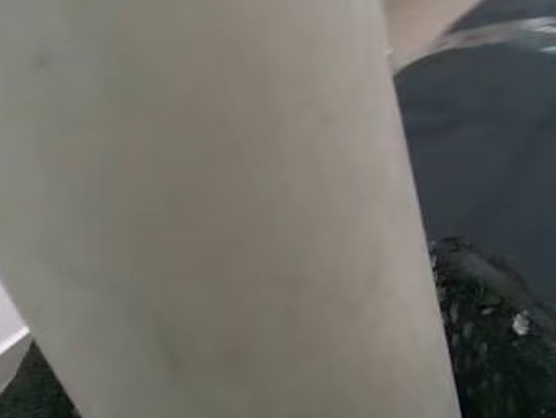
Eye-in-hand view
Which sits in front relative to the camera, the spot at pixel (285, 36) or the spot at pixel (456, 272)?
I'd say the spot at pixel (285, 36).
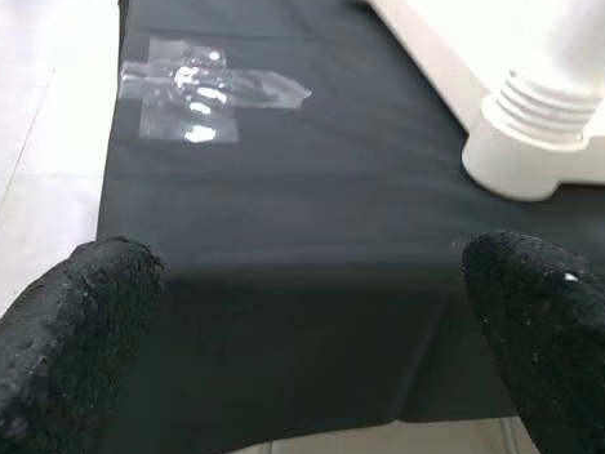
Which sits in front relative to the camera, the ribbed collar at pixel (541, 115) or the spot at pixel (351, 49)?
I'd say the ribbed collar at pixel (541, 115).
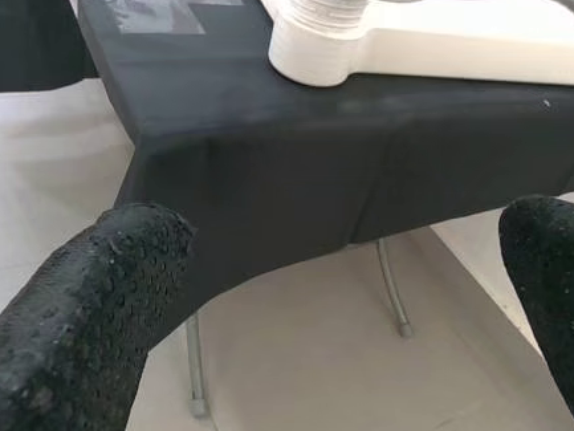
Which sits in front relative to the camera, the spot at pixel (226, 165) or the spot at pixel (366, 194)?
I'd say the spot at pixel (226, 165).
